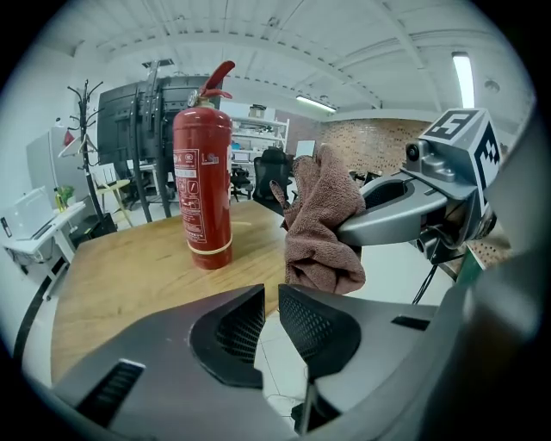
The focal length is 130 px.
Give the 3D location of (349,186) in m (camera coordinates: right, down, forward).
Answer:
(0.071, -0.027, 0.108)

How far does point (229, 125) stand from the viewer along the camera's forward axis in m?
0.224

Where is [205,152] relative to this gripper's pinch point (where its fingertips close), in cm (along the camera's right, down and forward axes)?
(-13.0, -17.1, 9.9)

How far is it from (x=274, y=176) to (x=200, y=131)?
156.1 cm

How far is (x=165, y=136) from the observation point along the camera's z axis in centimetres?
76.8

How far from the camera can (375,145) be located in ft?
8.089

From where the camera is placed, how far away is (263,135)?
3.066 metres

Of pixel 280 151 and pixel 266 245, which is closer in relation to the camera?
pixel 266 245

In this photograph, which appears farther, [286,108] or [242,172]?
[286,108]

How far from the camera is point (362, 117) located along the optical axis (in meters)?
2.543

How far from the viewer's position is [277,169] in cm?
167.5

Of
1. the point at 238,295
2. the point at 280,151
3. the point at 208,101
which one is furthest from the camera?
the point at 280,151

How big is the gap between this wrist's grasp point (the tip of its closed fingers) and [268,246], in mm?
360

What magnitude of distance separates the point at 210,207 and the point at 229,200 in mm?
59

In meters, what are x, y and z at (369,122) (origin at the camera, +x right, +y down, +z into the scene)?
(2.517, -2.411, 2.441)

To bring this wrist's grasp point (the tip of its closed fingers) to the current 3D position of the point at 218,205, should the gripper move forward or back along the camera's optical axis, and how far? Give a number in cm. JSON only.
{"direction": "forward", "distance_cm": 16.5}

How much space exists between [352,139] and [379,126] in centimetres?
85.3

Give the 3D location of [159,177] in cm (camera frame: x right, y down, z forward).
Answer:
(-87.0, -30.5, 80.3)

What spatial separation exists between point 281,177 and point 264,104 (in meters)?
3.143

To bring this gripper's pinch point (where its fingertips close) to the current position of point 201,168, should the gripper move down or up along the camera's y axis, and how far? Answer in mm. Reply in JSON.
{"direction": "up", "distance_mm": 144}

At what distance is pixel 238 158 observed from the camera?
293.3 centimetres

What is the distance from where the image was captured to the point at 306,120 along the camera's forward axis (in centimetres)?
398.8

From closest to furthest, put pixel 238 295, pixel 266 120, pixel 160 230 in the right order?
pixel 238 295 < pixel 160 230 < pixel 266 120

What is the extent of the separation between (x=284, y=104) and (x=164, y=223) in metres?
4.468

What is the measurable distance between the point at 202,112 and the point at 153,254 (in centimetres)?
44.7

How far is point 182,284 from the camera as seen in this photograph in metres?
0.282
